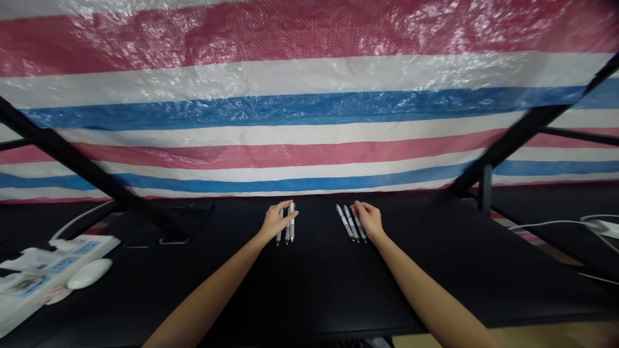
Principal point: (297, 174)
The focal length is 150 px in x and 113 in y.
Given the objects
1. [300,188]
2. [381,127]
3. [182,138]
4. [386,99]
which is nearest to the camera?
[386,99]

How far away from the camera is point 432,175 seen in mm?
489

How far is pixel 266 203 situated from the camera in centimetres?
56.0

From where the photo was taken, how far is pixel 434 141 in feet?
1.203

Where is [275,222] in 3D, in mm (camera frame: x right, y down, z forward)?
(-54, 157, 379)

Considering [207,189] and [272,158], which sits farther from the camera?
[207,189]

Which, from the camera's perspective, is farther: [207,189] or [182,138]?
[207,189]

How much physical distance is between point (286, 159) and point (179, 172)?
284 mm

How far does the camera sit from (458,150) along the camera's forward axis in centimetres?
41.7

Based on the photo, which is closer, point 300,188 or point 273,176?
point 273,176

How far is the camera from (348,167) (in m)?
0.398

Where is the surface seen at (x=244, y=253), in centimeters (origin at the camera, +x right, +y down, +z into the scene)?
(-10.6, 21.1, 30.6)

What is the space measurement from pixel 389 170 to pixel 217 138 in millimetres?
453

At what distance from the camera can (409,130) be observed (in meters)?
0.329

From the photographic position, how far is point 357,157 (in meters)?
0.379

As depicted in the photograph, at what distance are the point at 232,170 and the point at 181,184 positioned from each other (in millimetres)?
194

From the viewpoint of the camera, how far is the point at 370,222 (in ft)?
1.218

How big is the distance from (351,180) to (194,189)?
0.467 m

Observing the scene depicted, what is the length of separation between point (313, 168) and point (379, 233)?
25.3 centimetres

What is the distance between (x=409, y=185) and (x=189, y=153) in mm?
661

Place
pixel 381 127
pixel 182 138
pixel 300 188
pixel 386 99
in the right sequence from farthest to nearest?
pixel 300 188, pixel 182 138, pixel 381 127, pixel 386 99

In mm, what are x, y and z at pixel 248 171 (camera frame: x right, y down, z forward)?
(-123, -10, 387)

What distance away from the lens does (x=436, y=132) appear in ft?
1.121
